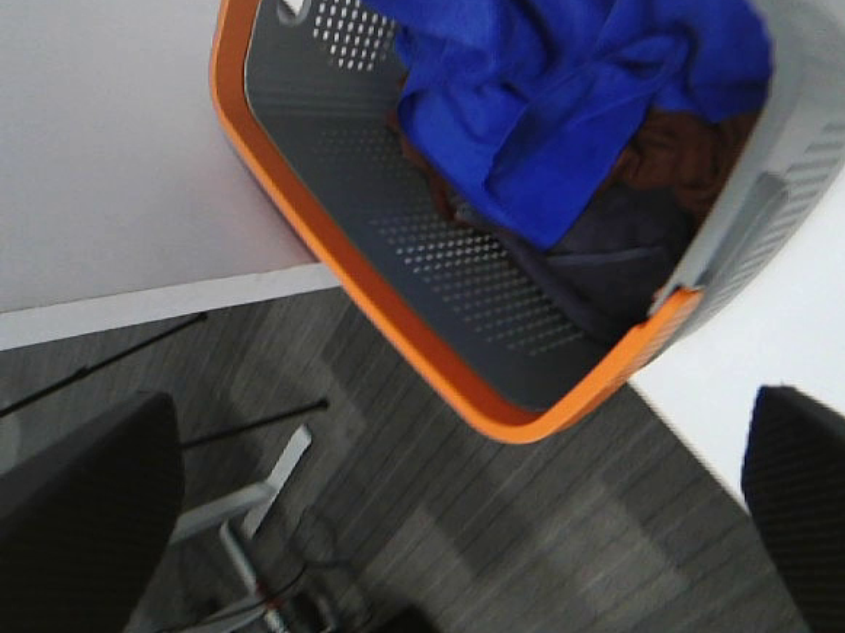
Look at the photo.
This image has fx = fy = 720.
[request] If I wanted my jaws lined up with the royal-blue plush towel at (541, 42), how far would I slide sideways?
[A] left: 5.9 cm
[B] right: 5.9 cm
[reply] [B] right: 5.9 cm
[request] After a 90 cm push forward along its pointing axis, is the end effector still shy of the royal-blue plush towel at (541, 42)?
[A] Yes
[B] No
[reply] [B] No
